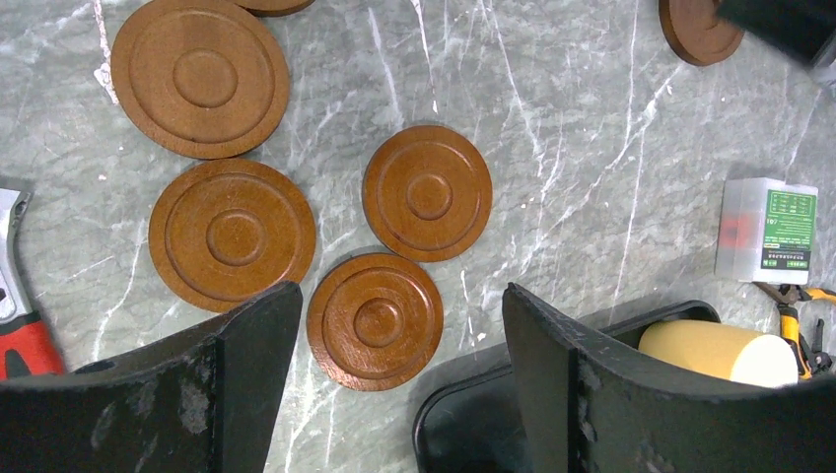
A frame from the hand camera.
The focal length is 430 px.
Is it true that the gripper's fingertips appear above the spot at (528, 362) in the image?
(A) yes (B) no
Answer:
(A)
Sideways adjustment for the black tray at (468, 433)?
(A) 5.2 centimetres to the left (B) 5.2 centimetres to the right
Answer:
(B)
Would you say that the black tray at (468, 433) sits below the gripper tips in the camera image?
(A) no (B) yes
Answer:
(B)
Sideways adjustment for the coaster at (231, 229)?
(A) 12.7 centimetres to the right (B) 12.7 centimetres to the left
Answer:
(B)
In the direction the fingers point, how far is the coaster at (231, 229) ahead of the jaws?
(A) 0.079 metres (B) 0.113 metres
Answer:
(B)
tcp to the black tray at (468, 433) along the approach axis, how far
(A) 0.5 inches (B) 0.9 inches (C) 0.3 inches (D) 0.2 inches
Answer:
(B)
